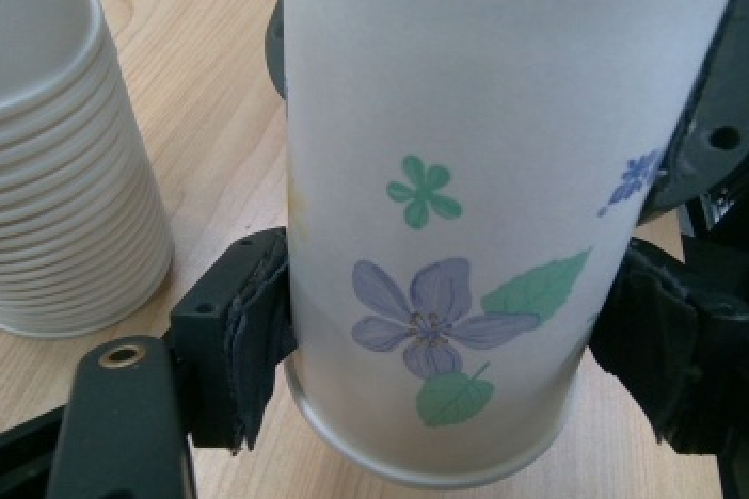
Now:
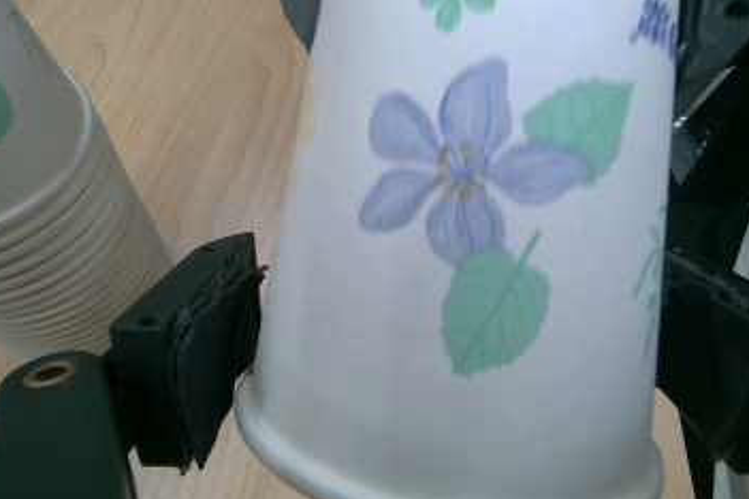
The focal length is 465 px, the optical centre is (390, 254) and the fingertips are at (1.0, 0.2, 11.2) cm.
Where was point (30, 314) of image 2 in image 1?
[13, 250]
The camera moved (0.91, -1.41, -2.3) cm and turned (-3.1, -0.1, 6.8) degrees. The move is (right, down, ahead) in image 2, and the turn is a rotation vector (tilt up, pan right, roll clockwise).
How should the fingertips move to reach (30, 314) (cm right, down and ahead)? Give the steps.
Same point in image 1: (13, 250)
Lens distortion: small
Corrected for the turn = (13, 250) rotated by (3.1, 0.1, -6.8) degrees = (15, 269)
Parallax in y = 269 - 314 = -45 px
Pixels from centre = 269 - 254 = 15 px
Depth = (focal length * move down - pixels from centre * move ahead) / parallax = (465 * (-1.41) - 15 * (-2.3)) / (-45) = (-655.65 - (-34.5)) / (-45) = -621.15 / (-45) = 13.8 cm
Right of the camera = (x - centre x) * depth / focal length = (30 - 390) * 13.8 / 465 = -10.7 cm
Down from the camera = (y - centre y) * depth / focal length = (314 - 254) * 13.8 / 465 = 1.8 cm
Offset = (right, down, depth) - fingertips = (-10.7, 1.8, 13.8) - (1.0, 0.2, 11.2) = (-11.7, 1.6, 2.6) cm
Between the fingers? no
